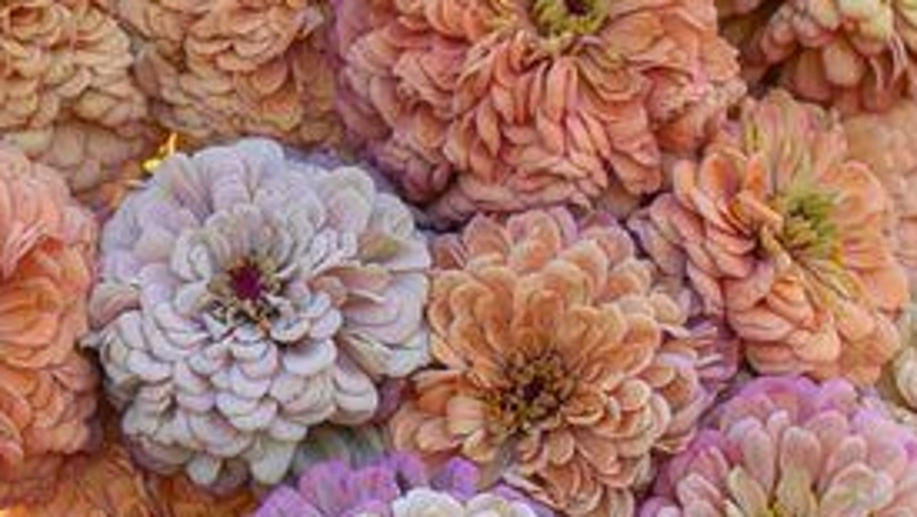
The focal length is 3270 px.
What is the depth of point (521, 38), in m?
0.791
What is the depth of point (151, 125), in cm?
82.8
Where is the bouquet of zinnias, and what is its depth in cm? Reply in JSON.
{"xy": [555, 375], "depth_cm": 77.1}
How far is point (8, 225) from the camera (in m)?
0.769
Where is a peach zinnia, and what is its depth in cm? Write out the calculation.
Pixel: (528, 38)
Edges: (335, 38), (721, 41)
Size in pixels = sqrt((721 - 335)^2 + (41 - 38)^2) = 386 px
Actual size: about 9.5 cm
Depth = focal length * actual size / size in pixels = 3270 * 9.5 / 386 = 80.5 cm
